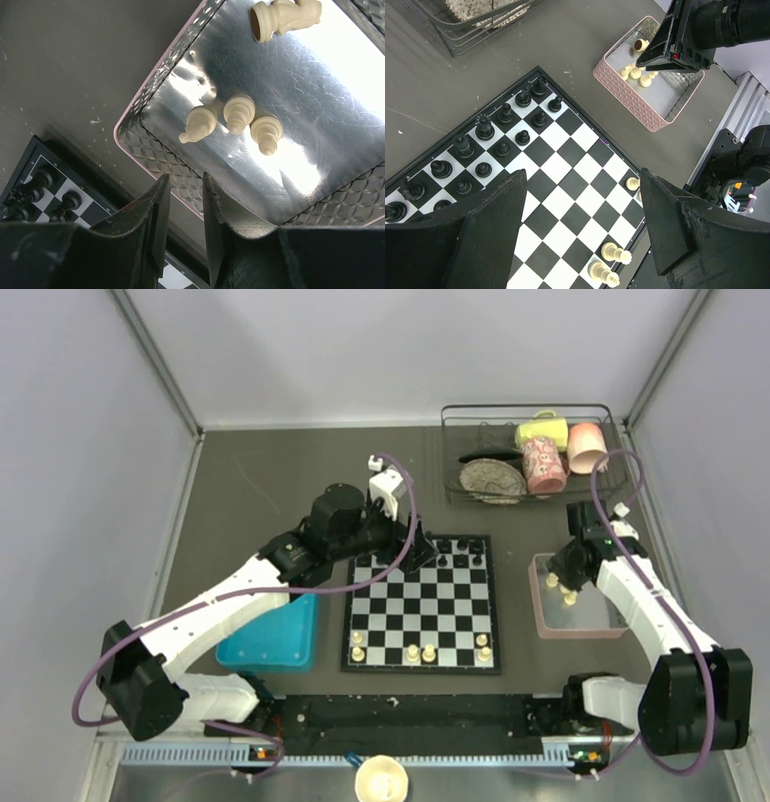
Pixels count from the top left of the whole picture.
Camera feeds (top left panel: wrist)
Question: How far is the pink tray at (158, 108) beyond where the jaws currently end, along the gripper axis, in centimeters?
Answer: 7.8 cm

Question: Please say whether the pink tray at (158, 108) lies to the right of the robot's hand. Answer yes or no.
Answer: no

